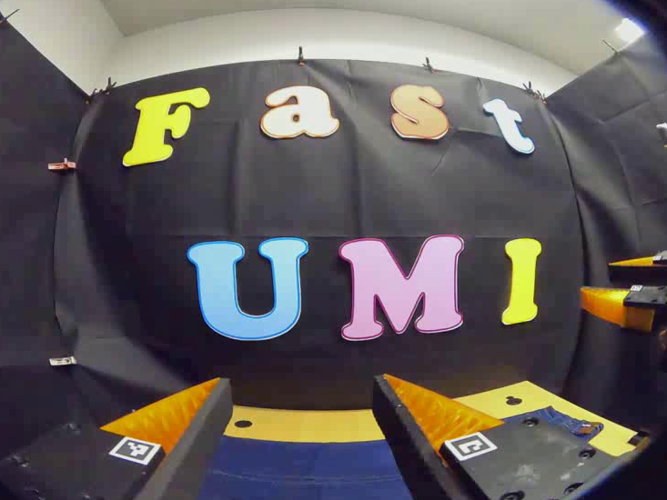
**Question:** depth of the point at column 325, row 95
**Answer:** About 720 millimeters.

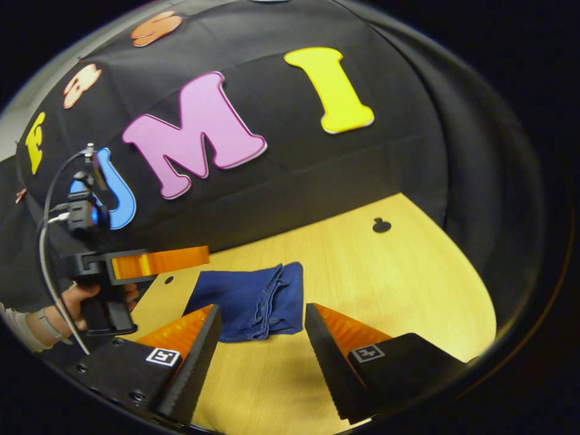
**Question:** depth of the point at column 268, row 167
**Answer:** About 526 millimeters.

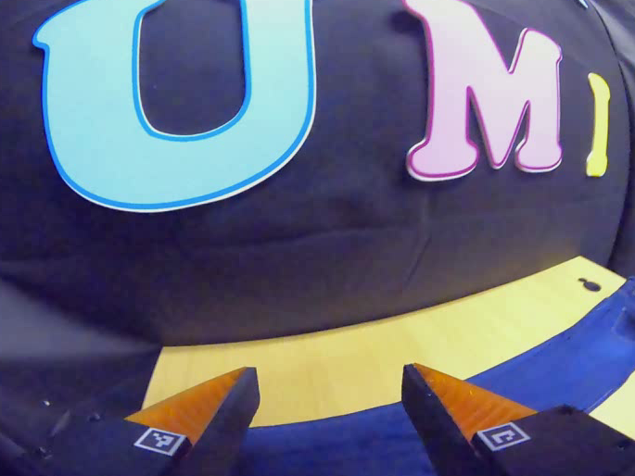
**Question:** depth of the pale wooden table at column 365, row 360
**Answer:** About 409 millimeters.

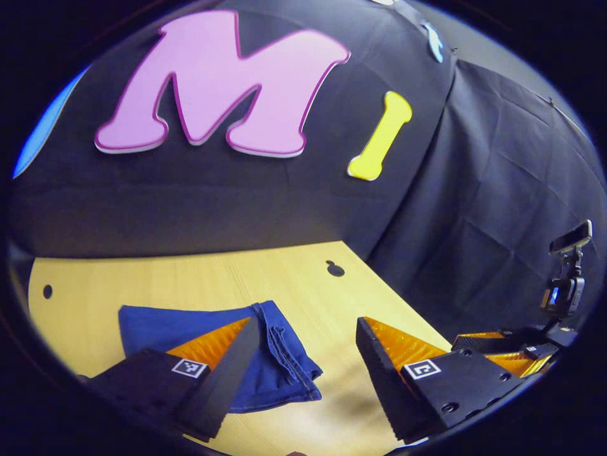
**Question:** depth of the jeans at column 190, row 329
**Answer:** About 293 millimeters.

